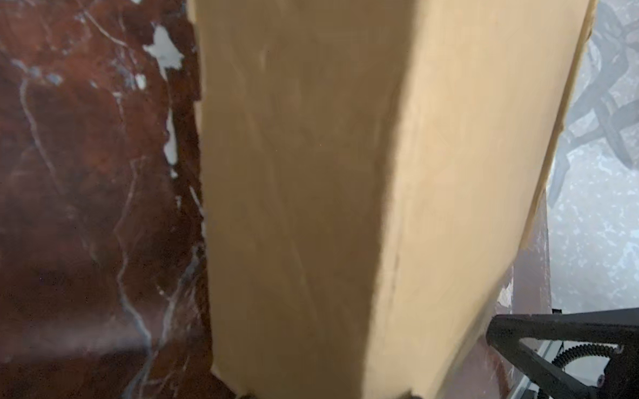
If you measured from the camera, would point x=54, y=300 or point x=195, y=283 be closer?
Answer: Point x=54, y=300.
Is point x=46, y=208 less than 4.2 inches out from the lens?
Answer: Yes.
What depth would a depth sensor at the camera report for point x=192, y=176? Use inches.
Answer: 4.1 inches.
Checking: how far is point x=134, y=166 from my camera right now? Use inches.
Answer: 3.7 inches.
How distant is point x=134, y=166 from point x=195, y=283? Use inches.
Answer: 1.3 inches.
